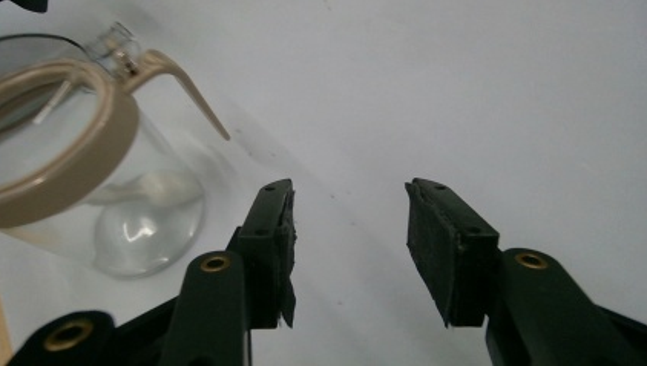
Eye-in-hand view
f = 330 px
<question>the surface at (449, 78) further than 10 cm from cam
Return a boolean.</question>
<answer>true</answer>
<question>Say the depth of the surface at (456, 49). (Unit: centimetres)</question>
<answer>25.8 cm</answer>
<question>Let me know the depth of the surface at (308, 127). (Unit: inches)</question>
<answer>9.3 in</answer>
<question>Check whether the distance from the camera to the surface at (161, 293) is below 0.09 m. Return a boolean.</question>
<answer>false</answer>
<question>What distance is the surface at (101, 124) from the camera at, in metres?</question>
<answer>0.129 m</answer>
